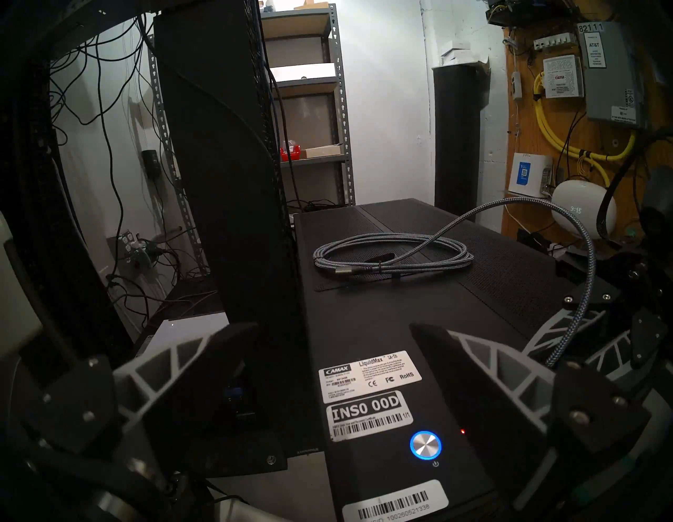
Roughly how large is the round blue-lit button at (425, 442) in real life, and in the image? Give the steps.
Real size ≈ 1.6 cm
Opposite edges: (425, 430), (425, 460)
Apparent size = 460 - 430 = 30 px
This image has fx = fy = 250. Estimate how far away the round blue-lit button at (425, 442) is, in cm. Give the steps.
Distance = focal length × real size / apparent size = 250 × 1.6 / 30 = 13.3 cm
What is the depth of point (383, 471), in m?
0.120
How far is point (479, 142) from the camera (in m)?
1.474
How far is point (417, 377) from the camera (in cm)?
17.4
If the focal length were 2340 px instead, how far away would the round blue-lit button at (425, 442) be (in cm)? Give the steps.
Distance = focal length × real size / apparent size = 2340 × 1.6 / 30 = 124.8 cm
